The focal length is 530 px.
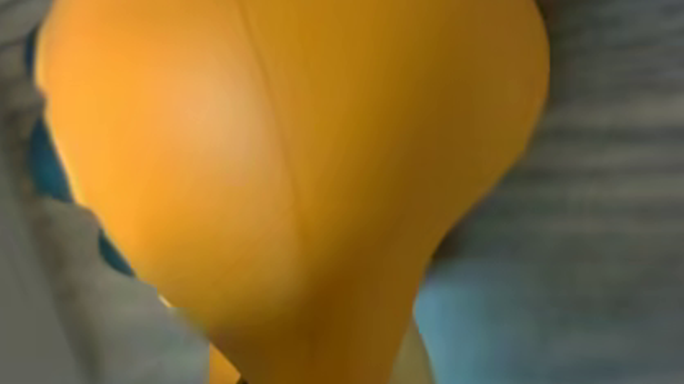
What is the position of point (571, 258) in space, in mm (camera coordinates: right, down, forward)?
(59, 17, 141)

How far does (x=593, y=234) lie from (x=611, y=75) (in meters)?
0.040

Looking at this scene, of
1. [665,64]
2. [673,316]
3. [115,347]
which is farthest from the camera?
[115,347]

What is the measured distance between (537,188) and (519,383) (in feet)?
0.204

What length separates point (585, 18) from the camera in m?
0.117

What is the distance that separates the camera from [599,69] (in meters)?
0.121

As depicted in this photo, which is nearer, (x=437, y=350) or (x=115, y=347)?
(x=437, y=350)

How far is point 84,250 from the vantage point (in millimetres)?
167

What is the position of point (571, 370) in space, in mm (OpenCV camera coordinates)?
(65, 50, 155)

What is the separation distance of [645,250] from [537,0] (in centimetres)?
6.8

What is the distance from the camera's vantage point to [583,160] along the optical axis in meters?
0.130

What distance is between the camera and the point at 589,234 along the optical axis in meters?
0.137

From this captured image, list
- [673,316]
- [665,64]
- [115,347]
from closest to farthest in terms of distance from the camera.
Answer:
[665,64], [673,316], [115,347]

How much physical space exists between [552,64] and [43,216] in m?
0.154

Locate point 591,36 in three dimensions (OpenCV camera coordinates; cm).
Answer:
(5.4, -3.4, 11.9)

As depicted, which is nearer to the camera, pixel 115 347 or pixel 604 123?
pixel 604 123

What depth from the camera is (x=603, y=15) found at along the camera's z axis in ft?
0.382

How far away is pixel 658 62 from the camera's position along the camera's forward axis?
11.9 cm

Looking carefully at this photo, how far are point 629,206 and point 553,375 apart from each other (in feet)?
0.181

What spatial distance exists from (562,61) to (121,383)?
0.177m

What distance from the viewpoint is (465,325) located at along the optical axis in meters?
0.155

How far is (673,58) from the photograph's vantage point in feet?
0.386
